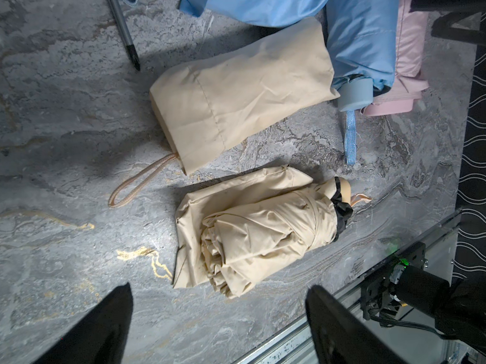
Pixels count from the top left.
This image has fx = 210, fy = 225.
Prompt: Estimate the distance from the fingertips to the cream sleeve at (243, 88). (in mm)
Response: Roughly 128 millimeters.

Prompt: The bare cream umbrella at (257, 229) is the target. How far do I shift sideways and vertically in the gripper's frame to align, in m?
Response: Right 0.030 meters and down 0.025 meters.

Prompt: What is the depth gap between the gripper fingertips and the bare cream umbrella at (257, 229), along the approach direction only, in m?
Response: Roughly 0.076 meters.

